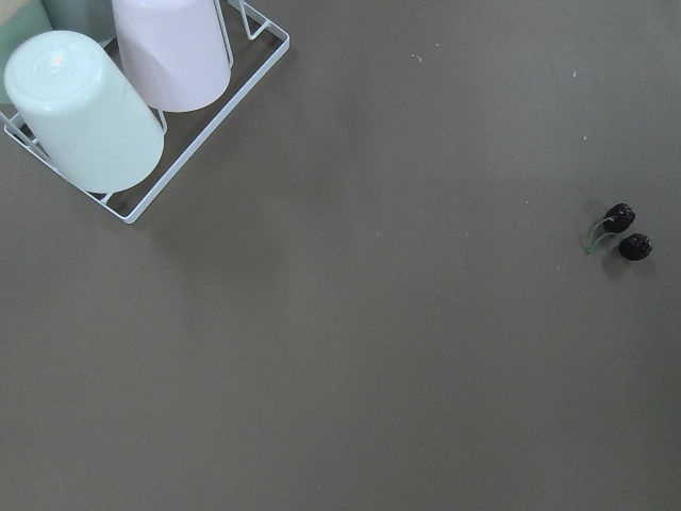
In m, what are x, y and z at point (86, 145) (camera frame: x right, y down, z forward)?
(-0.154, -0.068, 0.299)

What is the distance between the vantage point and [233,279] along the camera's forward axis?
0.420 metres

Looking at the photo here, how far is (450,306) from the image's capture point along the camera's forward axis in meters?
0.439

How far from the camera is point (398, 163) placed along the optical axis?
462mm

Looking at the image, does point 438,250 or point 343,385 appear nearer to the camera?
point 343,385

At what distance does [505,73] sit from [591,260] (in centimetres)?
20.2

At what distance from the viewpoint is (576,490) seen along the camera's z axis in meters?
0.419

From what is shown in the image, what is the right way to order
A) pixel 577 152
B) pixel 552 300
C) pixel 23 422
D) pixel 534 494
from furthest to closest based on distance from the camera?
1. pixel 577 152
2. pixel 552 300
3. pixel 534 494
4. pixel 23 422

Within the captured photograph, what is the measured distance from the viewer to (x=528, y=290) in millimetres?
452

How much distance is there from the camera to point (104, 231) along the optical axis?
1.363 feet

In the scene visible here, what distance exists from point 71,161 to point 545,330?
399mm

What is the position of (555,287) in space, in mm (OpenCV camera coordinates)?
(198, 27, 456)

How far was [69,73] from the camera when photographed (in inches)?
10.82

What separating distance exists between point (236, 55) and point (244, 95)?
4.1 centimetres

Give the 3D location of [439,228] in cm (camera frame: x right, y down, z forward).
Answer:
(9.1, -2.7, 45.4)

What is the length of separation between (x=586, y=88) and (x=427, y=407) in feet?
1.180

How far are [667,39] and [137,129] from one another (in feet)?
1.810

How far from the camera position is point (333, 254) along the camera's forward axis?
1.430 feet

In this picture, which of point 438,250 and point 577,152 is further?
point 577,152

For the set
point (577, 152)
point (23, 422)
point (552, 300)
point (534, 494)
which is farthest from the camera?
point (577, 152)

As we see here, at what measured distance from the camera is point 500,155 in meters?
0.477

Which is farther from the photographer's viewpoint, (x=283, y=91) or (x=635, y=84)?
(x=635, y=84)

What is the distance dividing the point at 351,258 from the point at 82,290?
22.4cm
